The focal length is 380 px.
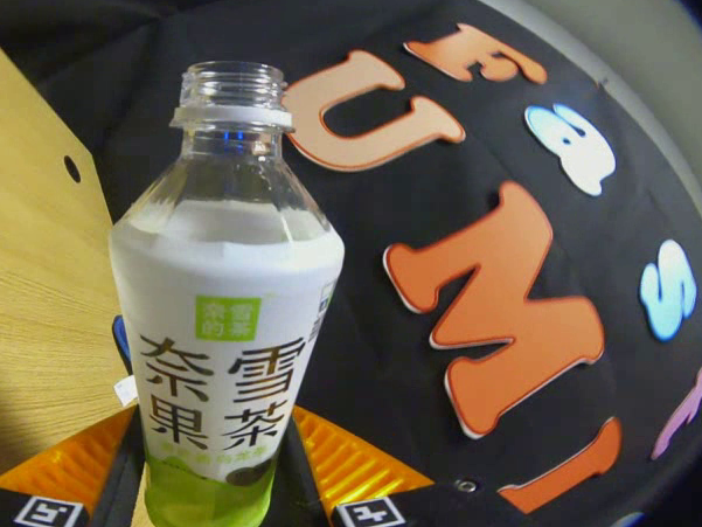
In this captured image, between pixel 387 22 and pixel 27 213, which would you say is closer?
pixel 27 213

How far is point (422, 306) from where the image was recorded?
53.3cm

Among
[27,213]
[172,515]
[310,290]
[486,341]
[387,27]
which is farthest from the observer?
[387,27]

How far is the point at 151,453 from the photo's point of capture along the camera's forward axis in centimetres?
9.7

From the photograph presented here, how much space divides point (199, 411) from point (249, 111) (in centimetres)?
8.3

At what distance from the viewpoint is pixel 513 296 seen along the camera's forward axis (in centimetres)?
54.6

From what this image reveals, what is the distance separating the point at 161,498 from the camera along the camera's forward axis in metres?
0.103

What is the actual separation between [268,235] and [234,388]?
0.041m

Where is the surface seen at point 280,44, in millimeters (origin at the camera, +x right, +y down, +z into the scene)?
(-101, -507, 649)

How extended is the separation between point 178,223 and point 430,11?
1137 millimetres

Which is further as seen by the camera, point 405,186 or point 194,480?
point 405,186

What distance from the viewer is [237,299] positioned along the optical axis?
71mm

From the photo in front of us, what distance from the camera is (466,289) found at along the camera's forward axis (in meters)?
0.545

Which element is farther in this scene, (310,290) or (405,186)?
(405,186)

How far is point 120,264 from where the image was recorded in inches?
2.74

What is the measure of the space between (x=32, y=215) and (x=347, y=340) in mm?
443

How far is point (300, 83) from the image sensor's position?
63.4 centimetres

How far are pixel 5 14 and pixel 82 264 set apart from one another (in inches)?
30.08

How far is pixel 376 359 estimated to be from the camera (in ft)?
1.680

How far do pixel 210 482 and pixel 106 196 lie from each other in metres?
0.647

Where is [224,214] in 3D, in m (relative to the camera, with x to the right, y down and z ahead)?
(-0.026, -0.012, 0.074)

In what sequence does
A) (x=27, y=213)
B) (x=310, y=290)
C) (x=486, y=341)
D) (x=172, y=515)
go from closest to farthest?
(x=310, y=290) < (x=172, y=515) < (x=27, y=213) < (x=486, y=341)

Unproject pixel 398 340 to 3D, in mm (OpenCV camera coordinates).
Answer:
(73, 120, 521)
